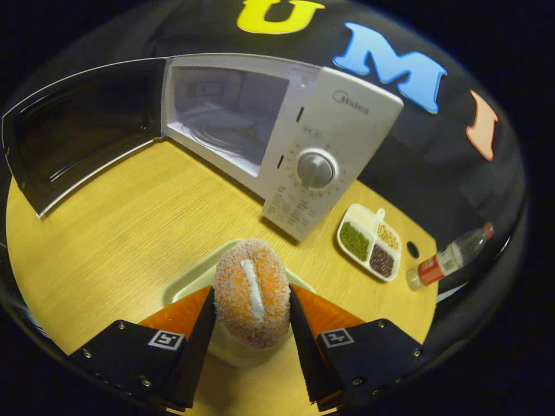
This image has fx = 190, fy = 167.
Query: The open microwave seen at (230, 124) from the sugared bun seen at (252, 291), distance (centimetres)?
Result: 38.1 centimetres
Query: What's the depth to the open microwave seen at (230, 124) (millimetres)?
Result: 359 millimetres
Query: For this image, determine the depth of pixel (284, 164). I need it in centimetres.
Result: 18.3 centimetres
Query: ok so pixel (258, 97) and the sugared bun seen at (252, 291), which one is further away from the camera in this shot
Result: pixel (258, 97)
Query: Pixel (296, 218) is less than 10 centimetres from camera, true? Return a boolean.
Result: false
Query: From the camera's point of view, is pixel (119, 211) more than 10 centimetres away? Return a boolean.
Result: true
